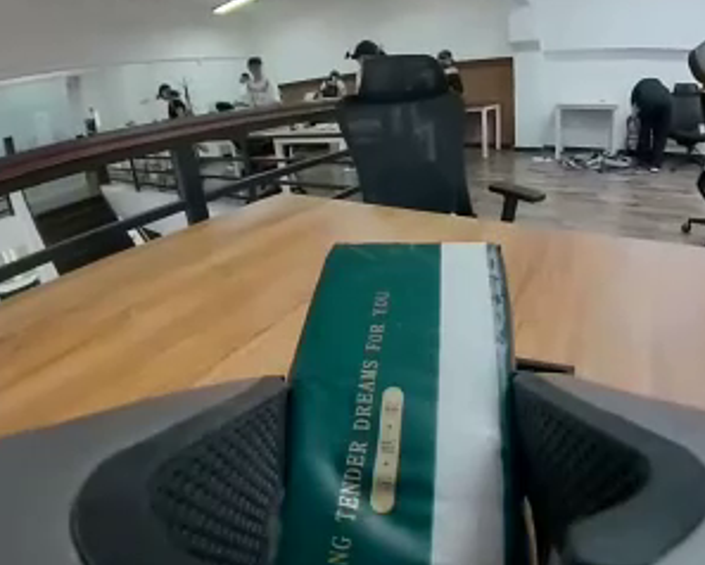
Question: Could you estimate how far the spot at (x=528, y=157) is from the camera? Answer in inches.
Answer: about 163.4 in

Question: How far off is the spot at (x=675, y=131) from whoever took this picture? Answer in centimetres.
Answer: about 276.7 cm

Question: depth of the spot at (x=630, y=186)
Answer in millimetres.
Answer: about 2745 mm

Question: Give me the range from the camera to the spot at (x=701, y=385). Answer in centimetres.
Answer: about 23.6 cm

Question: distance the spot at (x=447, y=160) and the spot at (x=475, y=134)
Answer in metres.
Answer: about 4.111 m

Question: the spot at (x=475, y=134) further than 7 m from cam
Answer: no

